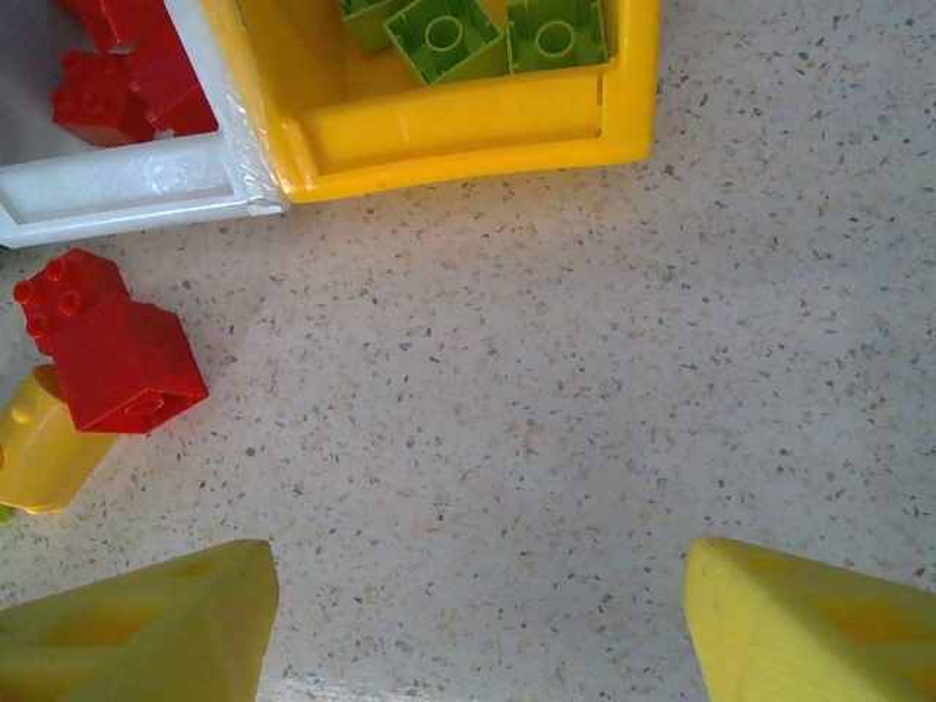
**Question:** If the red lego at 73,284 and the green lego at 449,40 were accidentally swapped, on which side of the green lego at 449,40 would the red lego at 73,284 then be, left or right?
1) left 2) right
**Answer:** 2) right

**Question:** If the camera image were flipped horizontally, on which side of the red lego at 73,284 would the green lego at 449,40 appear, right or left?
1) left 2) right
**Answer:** 1) left

